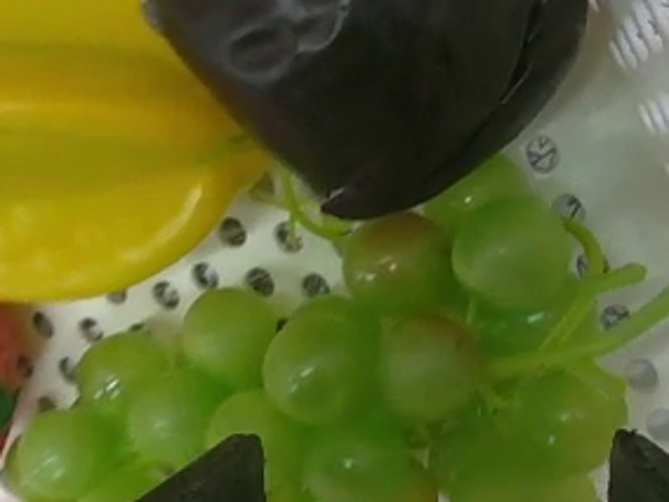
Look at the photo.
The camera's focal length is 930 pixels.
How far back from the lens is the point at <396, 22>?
About 12.4 cm
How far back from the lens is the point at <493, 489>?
About 15.6 cm
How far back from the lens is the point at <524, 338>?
About 15.7 cm
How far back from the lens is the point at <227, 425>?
About 16.6 cm
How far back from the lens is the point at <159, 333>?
About 20.6 cm
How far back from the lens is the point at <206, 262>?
About 19.9 cm
